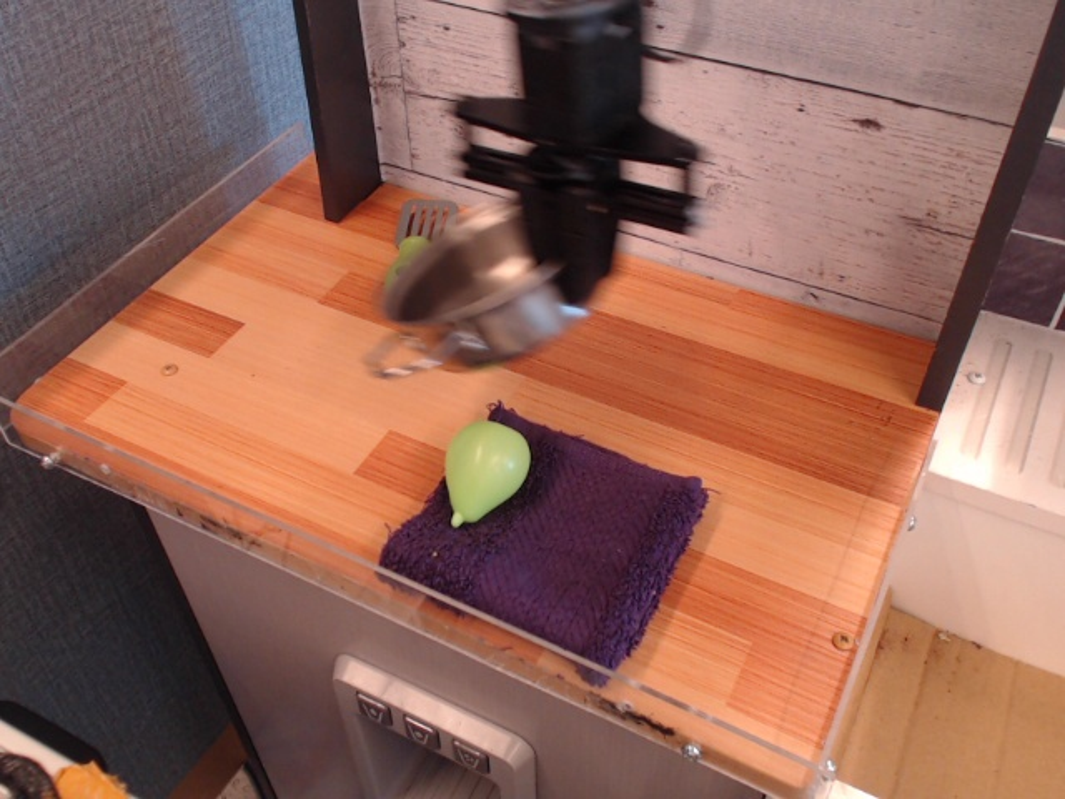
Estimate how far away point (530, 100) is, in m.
0.352
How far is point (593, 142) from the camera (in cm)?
35.1
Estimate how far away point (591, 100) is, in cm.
34.3
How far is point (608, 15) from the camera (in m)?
0.325
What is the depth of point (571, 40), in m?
0.329
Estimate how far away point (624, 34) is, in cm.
34.8
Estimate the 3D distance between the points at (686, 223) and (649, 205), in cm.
1.5
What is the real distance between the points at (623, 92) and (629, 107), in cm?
0.9
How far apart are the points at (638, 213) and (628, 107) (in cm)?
4.0
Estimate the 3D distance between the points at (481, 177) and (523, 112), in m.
0.043
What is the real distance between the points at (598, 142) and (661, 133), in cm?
2.3
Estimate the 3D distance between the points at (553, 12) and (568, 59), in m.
0.016
